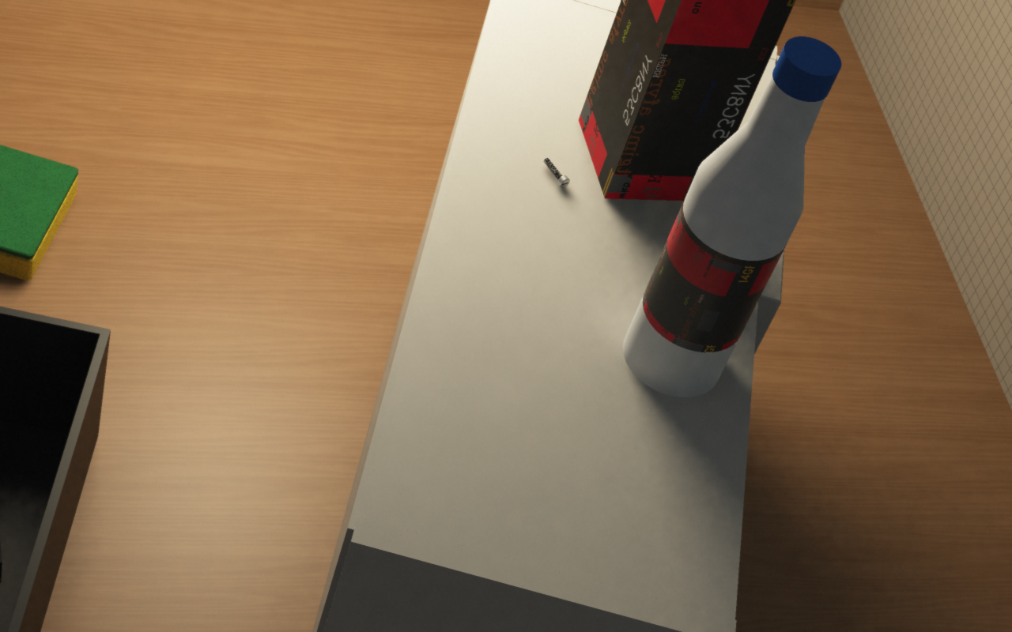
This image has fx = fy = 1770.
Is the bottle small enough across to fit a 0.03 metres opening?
No.

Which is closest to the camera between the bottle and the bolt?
bottle

